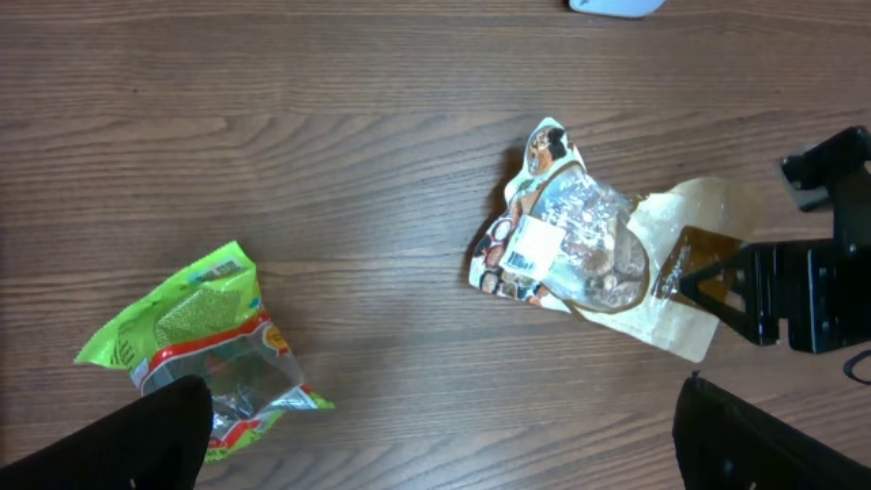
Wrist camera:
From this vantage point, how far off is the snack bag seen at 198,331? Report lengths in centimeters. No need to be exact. 31
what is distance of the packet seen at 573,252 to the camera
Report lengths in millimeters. 366
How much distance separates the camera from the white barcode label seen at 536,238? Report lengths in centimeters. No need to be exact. 36
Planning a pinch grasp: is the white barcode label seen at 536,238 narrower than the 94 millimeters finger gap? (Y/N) Y
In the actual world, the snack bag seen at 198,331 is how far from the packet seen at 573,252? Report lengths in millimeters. 292
